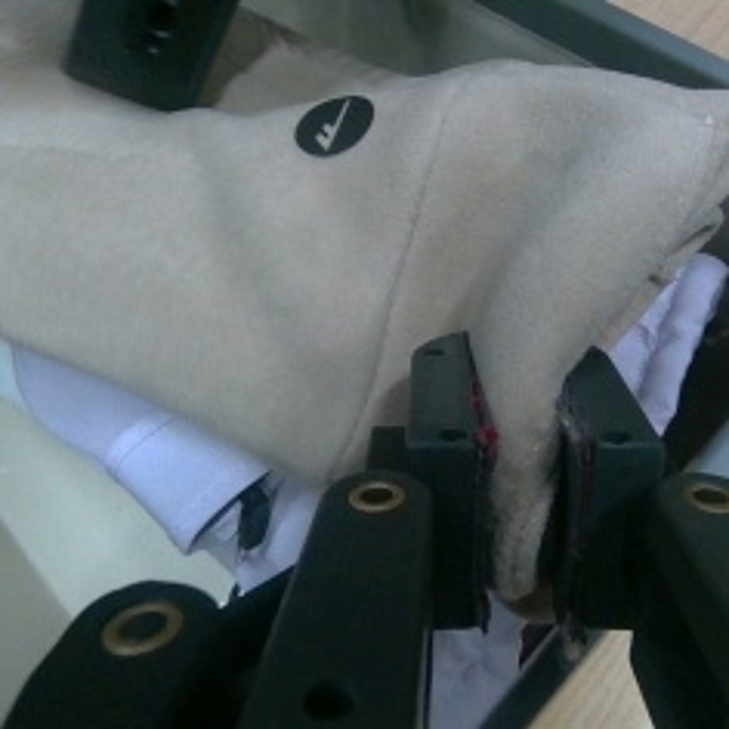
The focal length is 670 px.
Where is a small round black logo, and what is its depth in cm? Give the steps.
Pixel: (335, 125)
Edge pixels: (297, 141), (371, 111)
Size in the image = sqrt((371 - 297)^2 + (141 - 111)^2) = 80 px
True size ≈ 1.2 cm
Distance from the camera = focal length * true size / size in the image = 670 * 1.2 / 80 = 10.1 cm
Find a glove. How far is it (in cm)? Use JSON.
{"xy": [230, 254], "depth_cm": 9.8}
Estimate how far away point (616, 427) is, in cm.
7.8
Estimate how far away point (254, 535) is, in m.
0.101
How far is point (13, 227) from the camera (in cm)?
10.0
